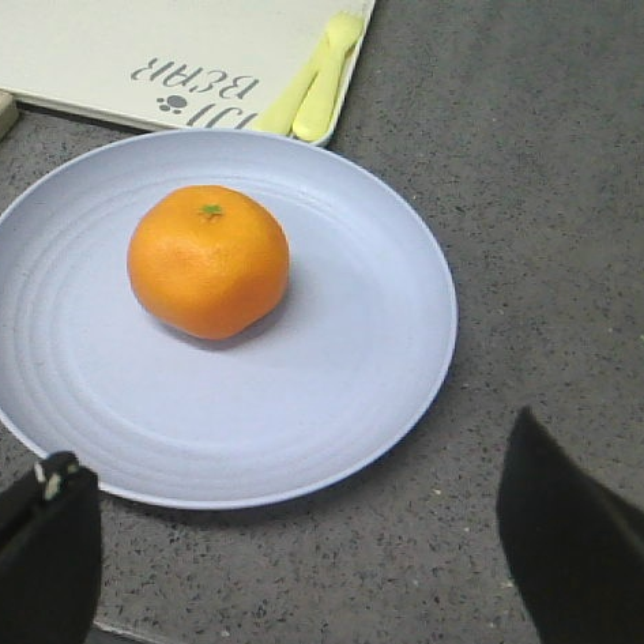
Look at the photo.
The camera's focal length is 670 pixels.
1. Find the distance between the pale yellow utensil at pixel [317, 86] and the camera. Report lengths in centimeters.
45.5
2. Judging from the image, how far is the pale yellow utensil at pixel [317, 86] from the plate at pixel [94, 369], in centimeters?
25.5
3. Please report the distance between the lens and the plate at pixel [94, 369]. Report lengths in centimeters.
31.3
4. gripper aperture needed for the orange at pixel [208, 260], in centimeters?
7.5
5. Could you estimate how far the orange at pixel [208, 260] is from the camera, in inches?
11.4
